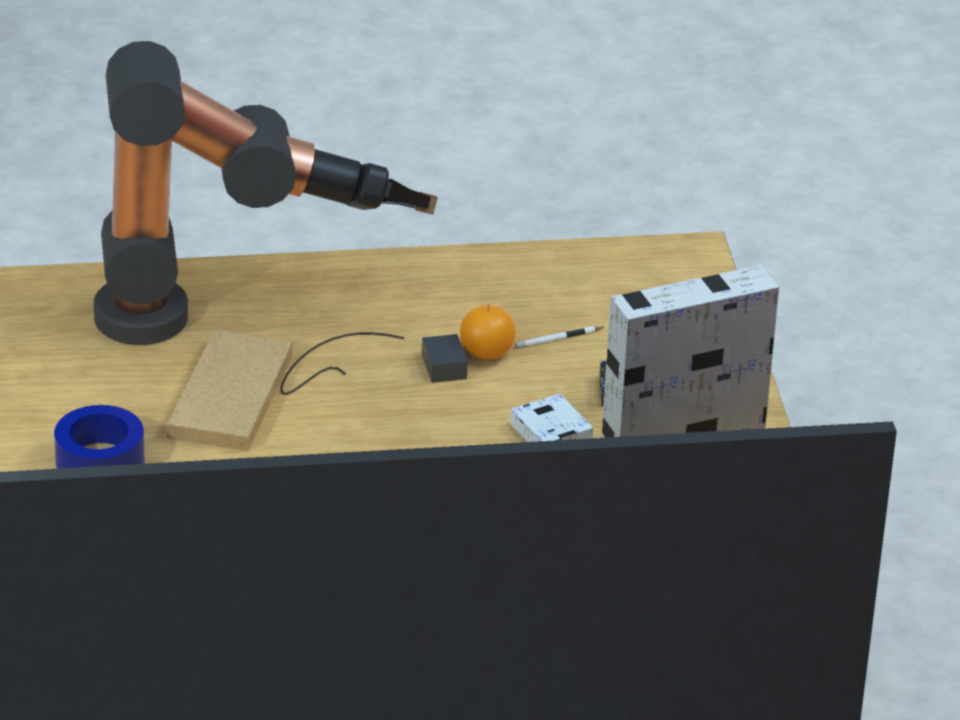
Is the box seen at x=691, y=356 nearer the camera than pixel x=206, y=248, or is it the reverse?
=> the box seen at x=691, y=356
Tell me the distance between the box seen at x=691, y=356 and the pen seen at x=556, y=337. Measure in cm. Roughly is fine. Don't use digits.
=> thirty-nine centimetres
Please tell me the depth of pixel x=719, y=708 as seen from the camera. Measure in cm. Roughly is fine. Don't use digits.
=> four hundred thirty-six centimetres
